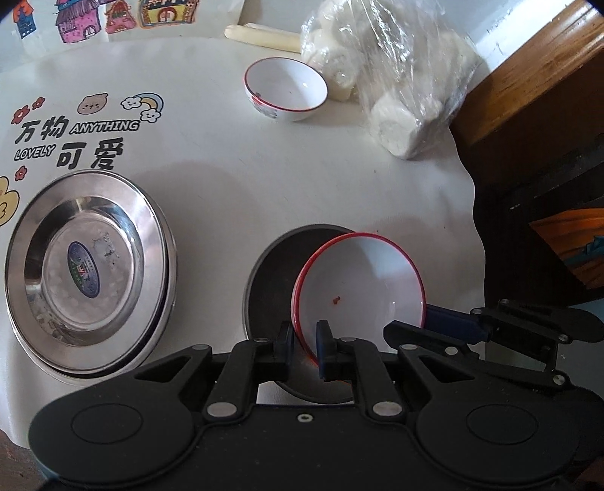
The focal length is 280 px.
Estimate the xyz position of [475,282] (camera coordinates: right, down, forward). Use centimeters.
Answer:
(21.2, 2.8, 30.6)

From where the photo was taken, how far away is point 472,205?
334 millimetres

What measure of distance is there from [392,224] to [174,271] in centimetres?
21.3

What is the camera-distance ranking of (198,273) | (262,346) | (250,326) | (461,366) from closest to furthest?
1. (461,366)
2. (262,346)
3. (250,326)
4. (198,273)

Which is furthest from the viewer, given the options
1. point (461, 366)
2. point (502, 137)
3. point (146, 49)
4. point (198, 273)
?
point (502, 137)

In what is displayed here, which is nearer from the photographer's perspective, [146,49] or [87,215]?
[87,215]

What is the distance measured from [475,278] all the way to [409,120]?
20.5cm

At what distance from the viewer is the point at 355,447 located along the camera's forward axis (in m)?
0.048

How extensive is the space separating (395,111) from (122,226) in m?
0.272

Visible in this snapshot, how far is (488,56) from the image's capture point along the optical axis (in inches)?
10.70

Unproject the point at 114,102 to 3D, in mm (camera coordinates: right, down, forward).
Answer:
(-209, -172, 221)

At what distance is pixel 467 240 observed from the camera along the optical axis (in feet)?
1.034

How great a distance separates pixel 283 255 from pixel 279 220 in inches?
2.78

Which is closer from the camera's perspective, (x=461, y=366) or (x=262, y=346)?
(x=461, y=366)

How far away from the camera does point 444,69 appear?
22.4 cm

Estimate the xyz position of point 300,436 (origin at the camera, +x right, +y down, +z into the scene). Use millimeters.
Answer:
(-1, 37, 51)

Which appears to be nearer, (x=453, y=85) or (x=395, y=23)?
(x=395, y=23)

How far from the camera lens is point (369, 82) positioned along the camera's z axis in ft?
0.831

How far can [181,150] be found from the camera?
9.26 inches

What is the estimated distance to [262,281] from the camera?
0.176 m

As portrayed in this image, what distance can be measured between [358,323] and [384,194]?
16.6cm

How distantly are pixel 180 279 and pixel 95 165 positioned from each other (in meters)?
0.145

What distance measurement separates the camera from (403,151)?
0.287 meters
